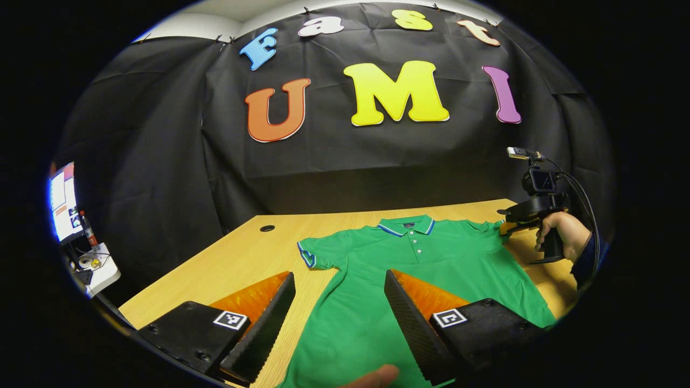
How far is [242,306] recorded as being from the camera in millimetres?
68

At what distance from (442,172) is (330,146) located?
38.6 centimetres

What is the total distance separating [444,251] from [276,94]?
2.625 ft

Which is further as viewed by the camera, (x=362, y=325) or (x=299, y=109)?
(x=299, y=109)

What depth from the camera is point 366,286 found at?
0.265 meters

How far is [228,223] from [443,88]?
1.108 m

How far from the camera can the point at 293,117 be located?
0.541m

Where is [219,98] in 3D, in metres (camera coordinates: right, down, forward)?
(-0.579, -0.516, 0.514)

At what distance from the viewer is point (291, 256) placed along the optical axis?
1.221 ft

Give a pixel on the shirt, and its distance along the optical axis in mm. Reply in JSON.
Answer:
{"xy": [409, 269], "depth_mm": 285}

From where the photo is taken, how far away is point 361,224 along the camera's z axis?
493mm

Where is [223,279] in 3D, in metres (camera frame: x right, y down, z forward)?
(-0.270, 0.212, 0.275)

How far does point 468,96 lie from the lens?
1.312 feet

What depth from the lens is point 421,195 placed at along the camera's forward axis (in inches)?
21.17

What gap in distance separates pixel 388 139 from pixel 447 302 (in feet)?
1.705

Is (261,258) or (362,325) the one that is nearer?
(362,325)

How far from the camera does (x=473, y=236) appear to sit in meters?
0.344

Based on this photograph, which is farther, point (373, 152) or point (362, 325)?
point (373, 152)
